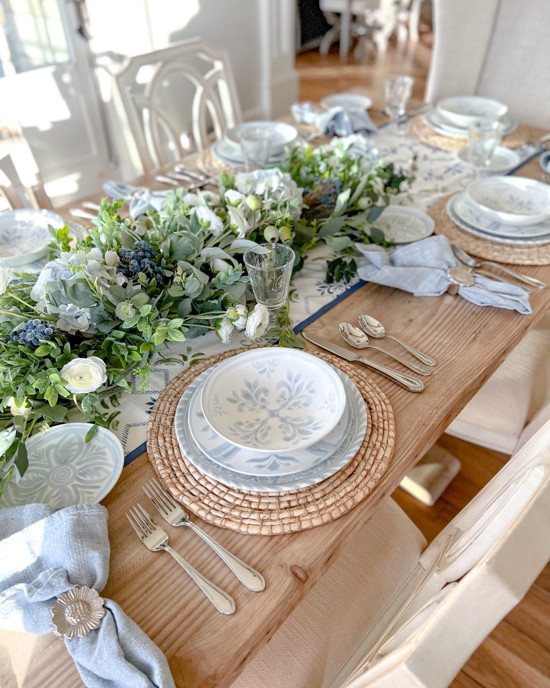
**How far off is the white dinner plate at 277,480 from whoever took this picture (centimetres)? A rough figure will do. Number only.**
117

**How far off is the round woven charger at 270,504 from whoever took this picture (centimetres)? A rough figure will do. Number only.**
115

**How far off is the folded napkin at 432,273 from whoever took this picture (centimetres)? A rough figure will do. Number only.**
160

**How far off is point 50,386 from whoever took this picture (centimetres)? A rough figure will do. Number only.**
124

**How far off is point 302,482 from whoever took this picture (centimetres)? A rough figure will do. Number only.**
116

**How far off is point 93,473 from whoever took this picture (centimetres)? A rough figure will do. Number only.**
122

